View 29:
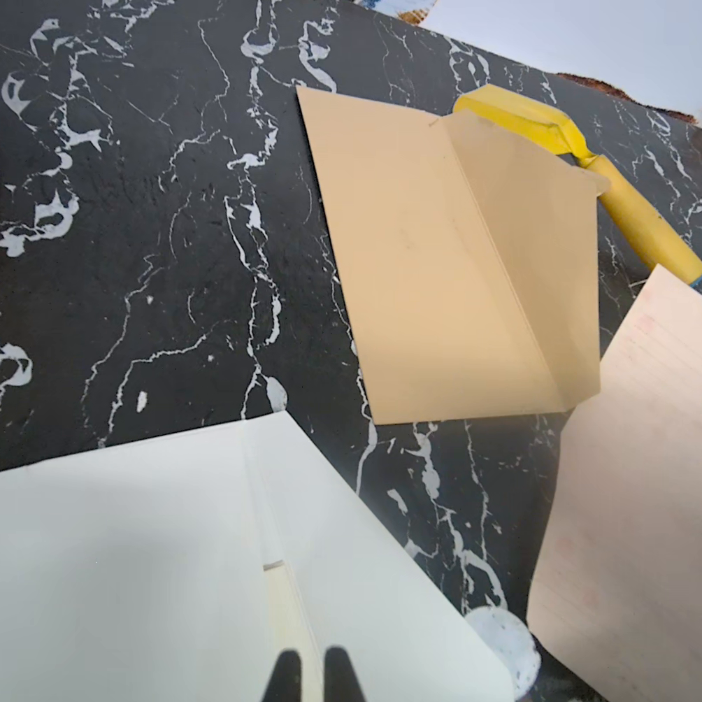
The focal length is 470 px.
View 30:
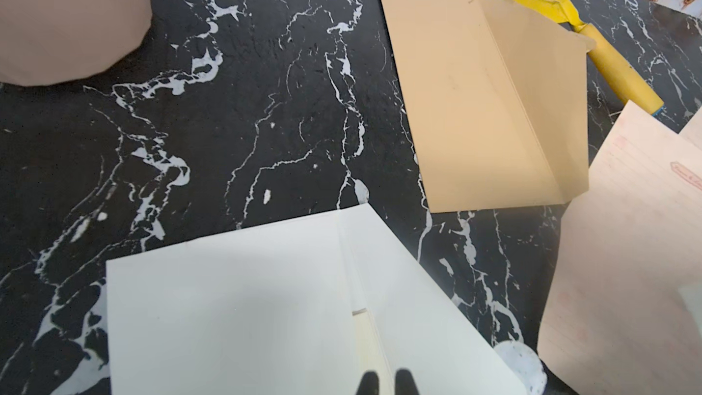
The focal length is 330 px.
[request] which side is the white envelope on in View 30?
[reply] left
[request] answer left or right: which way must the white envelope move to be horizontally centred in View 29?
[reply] right
